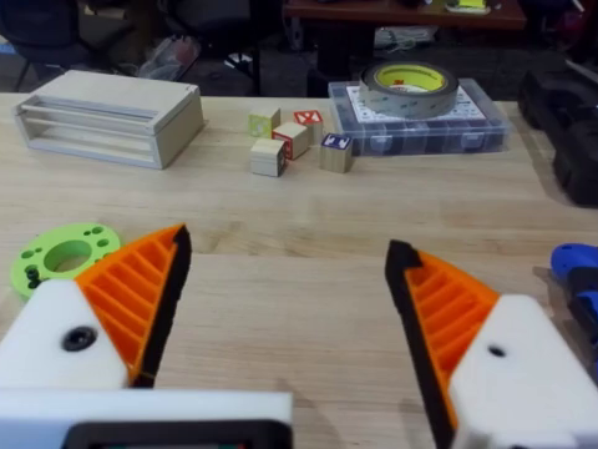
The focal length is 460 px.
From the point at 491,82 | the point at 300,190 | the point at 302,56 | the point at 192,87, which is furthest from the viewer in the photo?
the point at 302,56

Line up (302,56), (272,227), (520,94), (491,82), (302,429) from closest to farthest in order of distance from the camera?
(302,429) < (272,227) < (520,94) < (491,82) < (302,56)

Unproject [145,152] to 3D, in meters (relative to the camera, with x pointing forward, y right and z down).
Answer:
(0.507, -0.174, -0.081)

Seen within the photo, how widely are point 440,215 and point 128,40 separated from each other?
8.612ft

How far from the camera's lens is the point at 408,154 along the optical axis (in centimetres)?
52.7

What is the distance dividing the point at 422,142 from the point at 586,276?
8.97 inches

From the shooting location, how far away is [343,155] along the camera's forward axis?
1.584 feet

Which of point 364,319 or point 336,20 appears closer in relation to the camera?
point 364,319

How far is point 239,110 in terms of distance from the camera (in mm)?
611

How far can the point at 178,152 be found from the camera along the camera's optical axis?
0.53 metres

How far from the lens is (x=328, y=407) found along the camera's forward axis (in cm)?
29.9

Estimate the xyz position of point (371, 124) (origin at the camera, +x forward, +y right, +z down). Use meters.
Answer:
(0.513, 0.081, -0.113)

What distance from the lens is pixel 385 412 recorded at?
29.8 cm

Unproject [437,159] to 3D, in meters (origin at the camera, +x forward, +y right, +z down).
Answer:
(0.523, 0.157, -0.075)

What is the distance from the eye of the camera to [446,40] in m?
3.29

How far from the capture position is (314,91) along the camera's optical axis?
1562mm

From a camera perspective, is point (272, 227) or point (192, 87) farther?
point (192, 87)

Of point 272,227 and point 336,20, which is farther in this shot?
point 336,20

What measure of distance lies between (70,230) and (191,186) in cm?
12.9

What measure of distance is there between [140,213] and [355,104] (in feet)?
0.93

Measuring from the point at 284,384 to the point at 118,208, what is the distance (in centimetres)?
25.2

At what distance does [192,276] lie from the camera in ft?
1.26

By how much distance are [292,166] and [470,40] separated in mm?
3302
